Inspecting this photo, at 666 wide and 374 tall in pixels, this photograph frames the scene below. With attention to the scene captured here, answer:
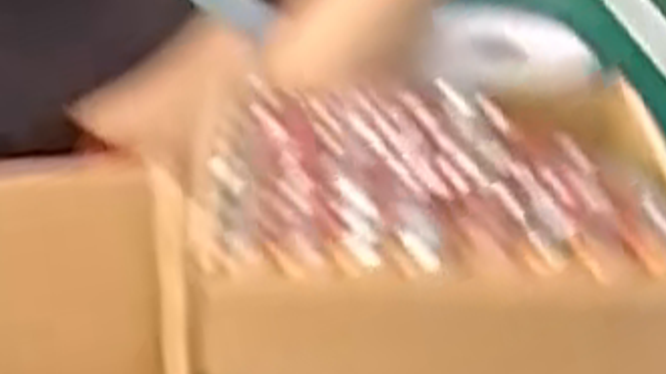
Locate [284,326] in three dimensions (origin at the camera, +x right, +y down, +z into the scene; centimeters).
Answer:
(-1.7, 5.0, 54.4)

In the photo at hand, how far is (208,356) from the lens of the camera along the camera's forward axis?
1.817 feet

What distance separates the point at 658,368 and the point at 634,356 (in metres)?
0.013

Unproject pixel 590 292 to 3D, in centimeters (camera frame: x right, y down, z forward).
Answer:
(9.2, 3.8, 53.5)

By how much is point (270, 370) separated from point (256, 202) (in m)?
0.079

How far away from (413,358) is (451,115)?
133 mm

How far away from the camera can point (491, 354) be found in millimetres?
547

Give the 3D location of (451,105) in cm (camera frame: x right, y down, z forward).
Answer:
(5.0, -3.5, 64.0)

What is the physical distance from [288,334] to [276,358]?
12 millimetres

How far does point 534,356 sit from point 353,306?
0.070 m

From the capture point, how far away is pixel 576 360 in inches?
21.61

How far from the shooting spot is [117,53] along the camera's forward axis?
3.230 feet

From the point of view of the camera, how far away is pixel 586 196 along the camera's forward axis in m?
0.587

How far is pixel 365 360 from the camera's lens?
1.801 ft

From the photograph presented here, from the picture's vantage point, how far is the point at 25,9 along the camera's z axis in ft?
2.973

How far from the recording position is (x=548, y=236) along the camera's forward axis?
564 millimetres

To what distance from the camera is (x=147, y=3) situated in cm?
94.5

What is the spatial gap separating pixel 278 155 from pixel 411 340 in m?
0.104
